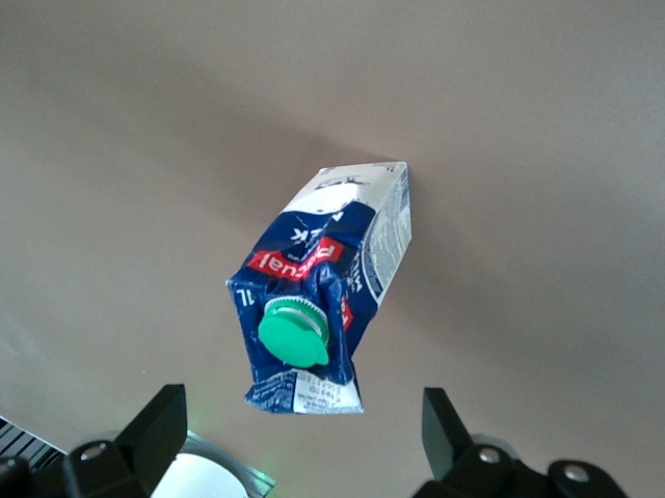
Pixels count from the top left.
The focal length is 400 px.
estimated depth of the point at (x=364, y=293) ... 22.7 cm
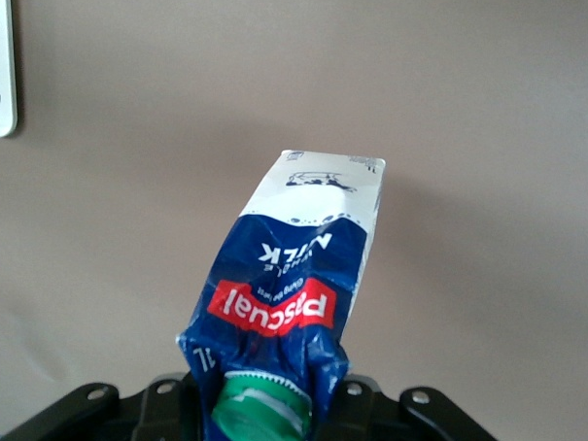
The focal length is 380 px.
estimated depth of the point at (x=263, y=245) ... 15.4 cm
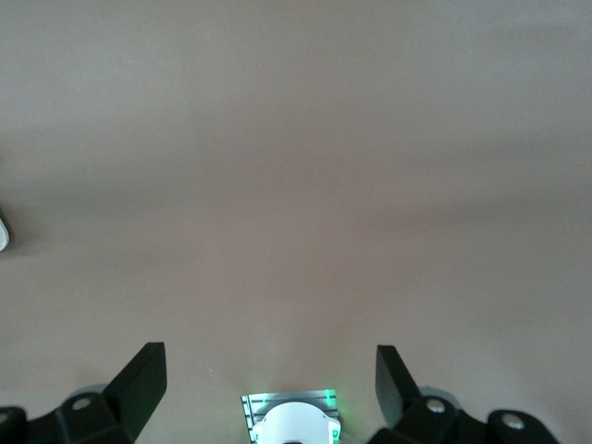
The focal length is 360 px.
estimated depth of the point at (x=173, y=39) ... 50.9 cm
